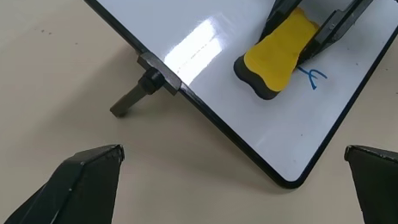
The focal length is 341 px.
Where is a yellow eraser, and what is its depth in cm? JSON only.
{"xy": [281, 53], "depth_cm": 23.4}
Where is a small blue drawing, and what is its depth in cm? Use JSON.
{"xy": [311, 76], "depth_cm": 26.1}
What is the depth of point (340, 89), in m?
0.268
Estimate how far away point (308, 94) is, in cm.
25.6
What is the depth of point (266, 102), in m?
0.241
